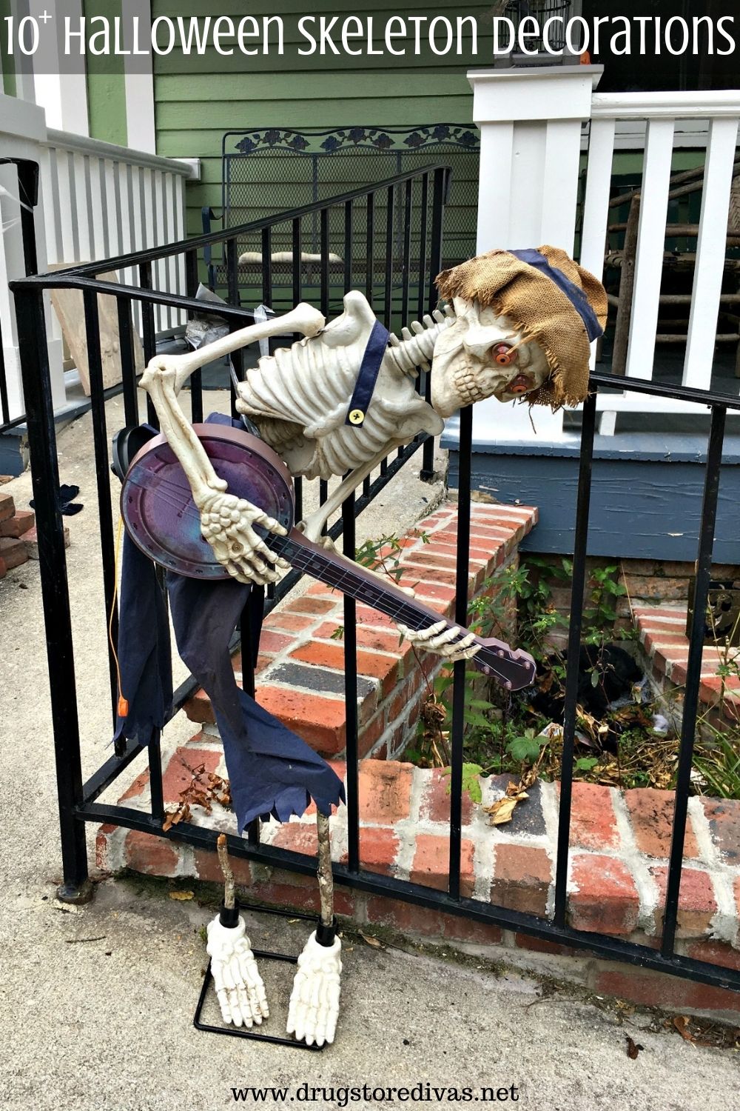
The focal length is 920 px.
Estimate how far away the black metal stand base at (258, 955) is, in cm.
147.6
